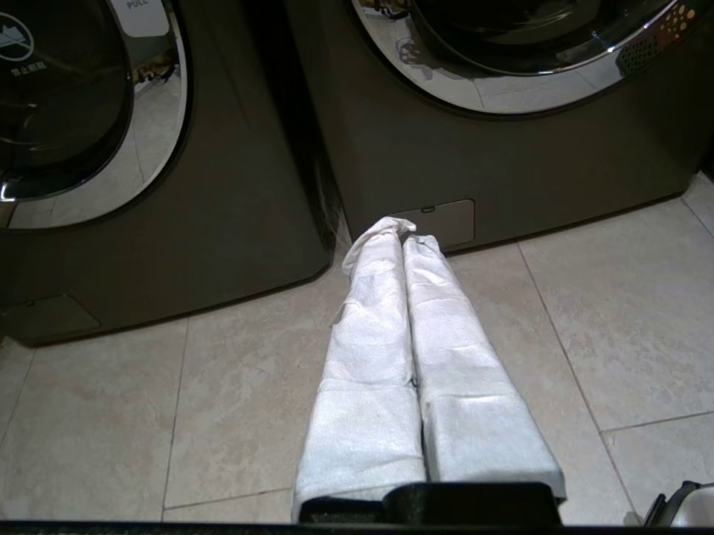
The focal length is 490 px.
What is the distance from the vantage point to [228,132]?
2.280 feet

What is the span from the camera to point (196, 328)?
97.5 cm

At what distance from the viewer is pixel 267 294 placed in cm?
99.7

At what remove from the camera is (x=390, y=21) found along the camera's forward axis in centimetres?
59.7

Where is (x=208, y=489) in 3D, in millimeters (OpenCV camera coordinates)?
(-240, 359, 774)

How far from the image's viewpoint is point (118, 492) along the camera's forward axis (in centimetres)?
79.5

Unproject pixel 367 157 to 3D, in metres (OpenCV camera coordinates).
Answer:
(0.016, -0.172, 0.758)

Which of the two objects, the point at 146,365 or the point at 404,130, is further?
the point at 146,365

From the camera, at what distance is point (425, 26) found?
0.607 meters

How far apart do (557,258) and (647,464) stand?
1.268 feet

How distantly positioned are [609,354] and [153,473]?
0.782m

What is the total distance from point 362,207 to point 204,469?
515 mm

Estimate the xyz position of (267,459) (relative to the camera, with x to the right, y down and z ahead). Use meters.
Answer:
(-0.147, 0.315, 0.785)

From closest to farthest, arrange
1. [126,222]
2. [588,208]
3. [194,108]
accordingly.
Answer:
[194,108] < [126,222] < [588,208]

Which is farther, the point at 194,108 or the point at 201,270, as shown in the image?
the point at 201,270

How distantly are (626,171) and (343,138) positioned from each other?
518 mm

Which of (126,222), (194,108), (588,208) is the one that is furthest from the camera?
(588,208)

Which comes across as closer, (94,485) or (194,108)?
(194,108)

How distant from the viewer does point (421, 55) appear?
634mm

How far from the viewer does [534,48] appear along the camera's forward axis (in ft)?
2.179

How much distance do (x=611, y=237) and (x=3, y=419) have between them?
122.7 cm

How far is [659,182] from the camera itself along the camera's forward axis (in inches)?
35.39

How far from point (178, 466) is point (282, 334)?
0.288 m
